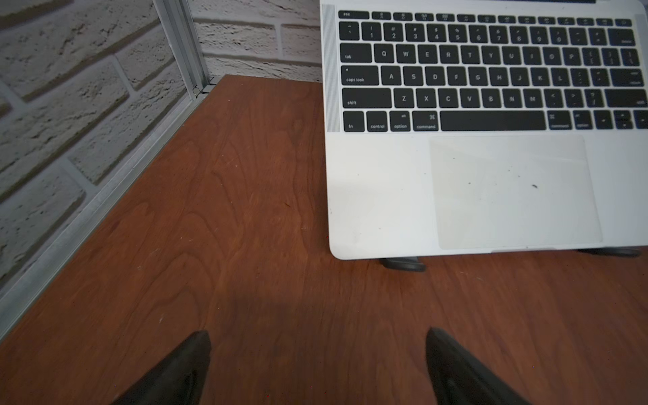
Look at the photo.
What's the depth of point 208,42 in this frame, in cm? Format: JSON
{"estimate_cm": 39.5}

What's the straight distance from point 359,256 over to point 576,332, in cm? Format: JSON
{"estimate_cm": 15.7}

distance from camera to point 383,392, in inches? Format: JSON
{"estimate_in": 5.4}

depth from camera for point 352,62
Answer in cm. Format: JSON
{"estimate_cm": 19.3}

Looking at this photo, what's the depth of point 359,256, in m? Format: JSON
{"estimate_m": 0.177}

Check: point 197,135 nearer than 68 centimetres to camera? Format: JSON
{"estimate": true}

